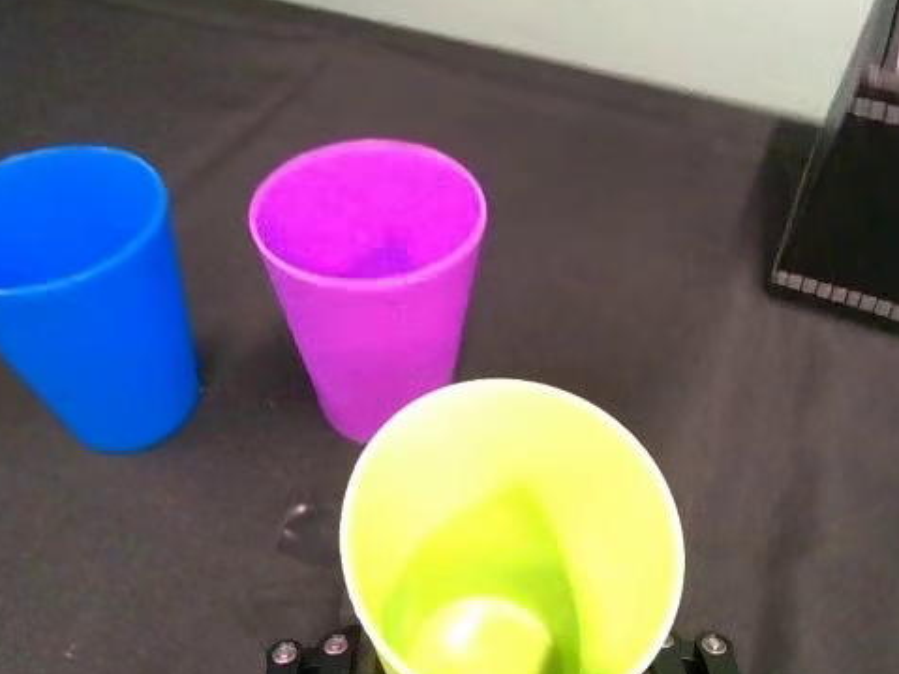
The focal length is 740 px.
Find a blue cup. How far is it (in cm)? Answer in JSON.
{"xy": [47, 245], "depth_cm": 22.9}
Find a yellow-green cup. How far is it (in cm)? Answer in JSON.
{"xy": [515, 536], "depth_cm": 17.5}
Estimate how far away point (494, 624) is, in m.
0.19
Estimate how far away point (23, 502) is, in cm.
23.0
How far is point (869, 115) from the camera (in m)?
0.23
